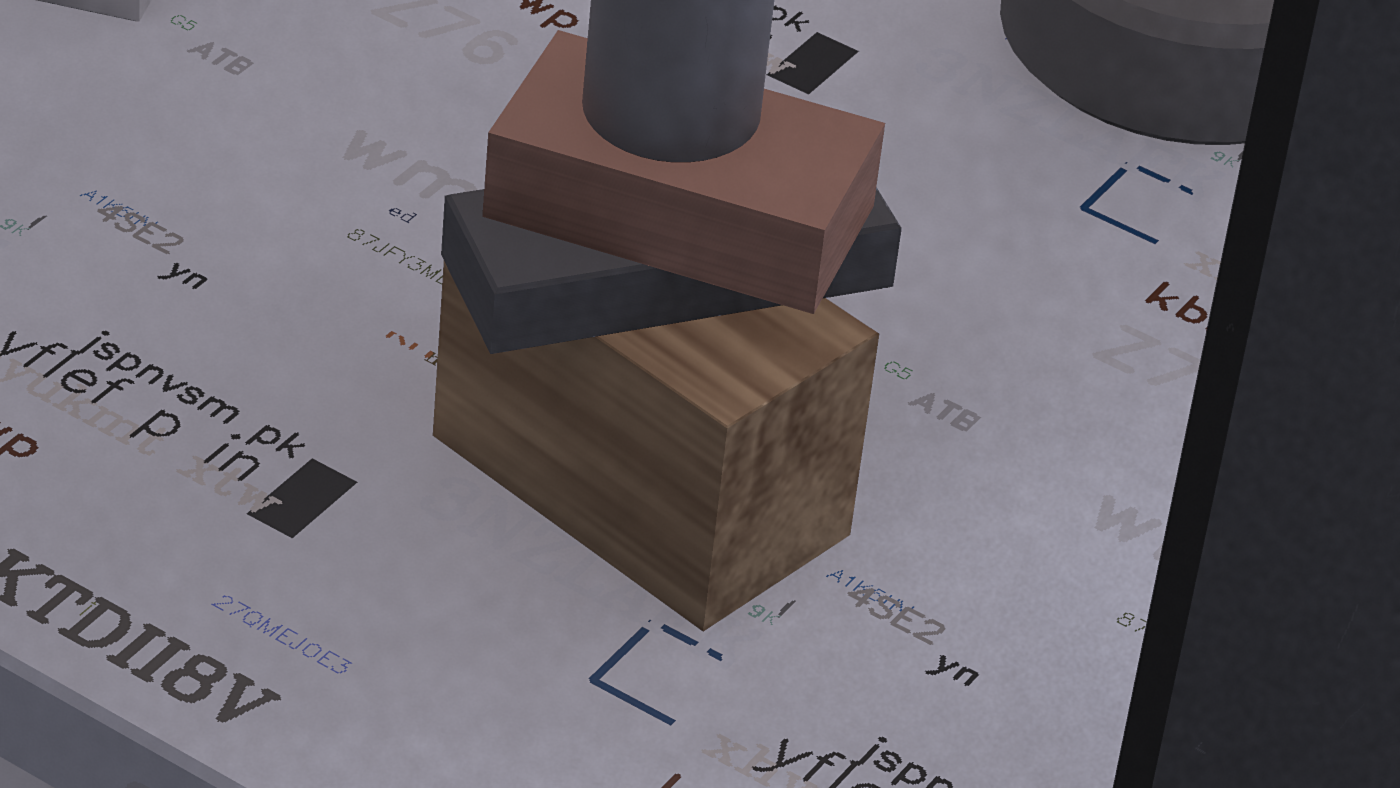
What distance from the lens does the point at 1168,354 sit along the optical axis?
1014 mm

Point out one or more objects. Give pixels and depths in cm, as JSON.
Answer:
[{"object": "block", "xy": [690, 212], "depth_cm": 89.4}]

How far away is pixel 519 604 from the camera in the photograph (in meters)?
0.934

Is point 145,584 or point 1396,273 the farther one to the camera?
point 145,584

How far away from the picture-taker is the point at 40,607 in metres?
0.922

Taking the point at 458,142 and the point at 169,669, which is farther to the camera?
the point at 458,142

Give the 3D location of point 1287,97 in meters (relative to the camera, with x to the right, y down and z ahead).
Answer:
(0.074, -0.037, 0.575)

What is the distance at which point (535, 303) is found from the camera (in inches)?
35.48

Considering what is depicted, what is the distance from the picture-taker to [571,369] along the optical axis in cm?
92.5

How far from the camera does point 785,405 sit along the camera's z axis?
909 mm

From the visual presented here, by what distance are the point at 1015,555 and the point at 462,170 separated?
169 millimetres

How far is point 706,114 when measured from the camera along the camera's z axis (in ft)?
2.920

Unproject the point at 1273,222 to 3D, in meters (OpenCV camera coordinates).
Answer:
(0.074, -0.022, 0.586)

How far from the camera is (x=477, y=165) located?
104.4cm

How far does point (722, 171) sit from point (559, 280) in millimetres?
39

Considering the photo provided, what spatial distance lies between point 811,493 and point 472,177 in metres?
0.146

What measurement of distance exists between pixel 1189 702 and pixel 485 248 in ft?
0.960

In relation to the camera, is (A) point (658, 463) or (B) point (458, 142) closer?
(A) point (658, 463)
